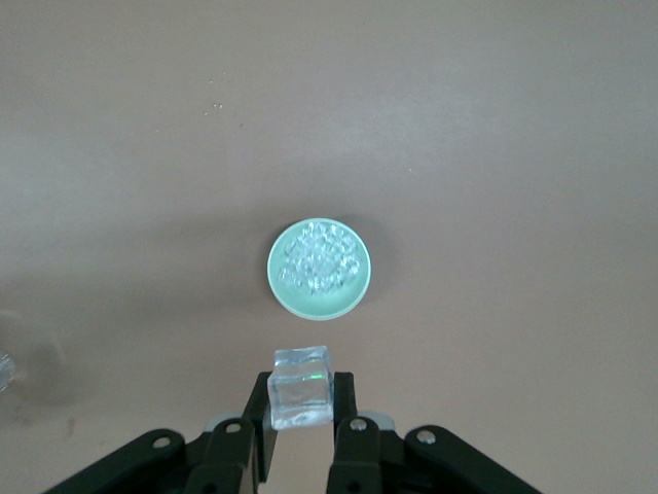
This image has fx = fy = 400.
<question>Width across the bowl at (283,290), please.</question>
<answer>13.5 cm</answer>
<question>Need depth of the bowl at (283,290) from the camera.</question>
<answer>53.6 cm</answer>
